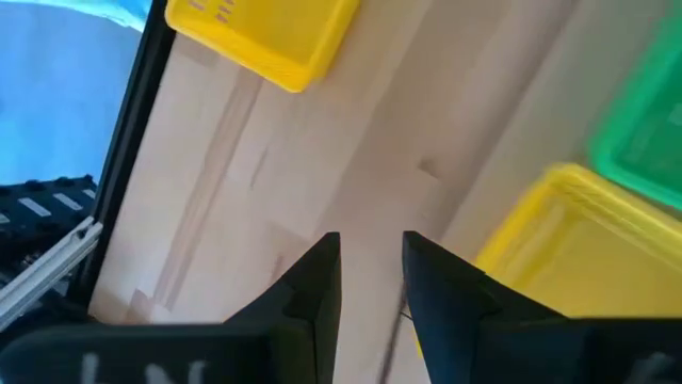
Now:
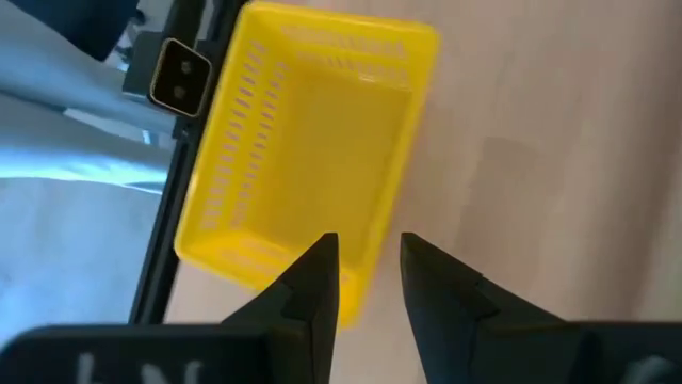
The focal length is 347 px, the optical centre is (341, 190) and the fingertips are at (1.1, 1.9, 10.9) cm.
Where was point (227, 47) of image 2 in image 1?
out of view
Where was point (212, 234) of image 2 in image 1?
[199, 14]
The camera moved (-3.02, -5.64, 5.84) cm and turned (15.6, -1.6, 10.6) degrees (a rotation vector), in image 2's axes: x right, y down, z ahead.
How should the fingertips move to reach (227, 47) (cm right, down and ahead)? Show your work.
Same point in image 1: out of view, so can't triangulate
Estimated depth ≈ 25.1 cm
Right of the camera = (x - centre x) * depth / focal length = (227 - 341) * 25.1 / 347 = -8.2 cm
Down from the camera = (y - centre y) * depth / focal length = (47 - 190) * 25.1 / 347 = -10.3 cm
From the fingertips = (right, down, depth) - fingertips = (-8.2, -10.3, 25.1) - (1.1, 1.9, 10.9) = (-9.3, -12.2, 14.2) cm
Between the fingers? no
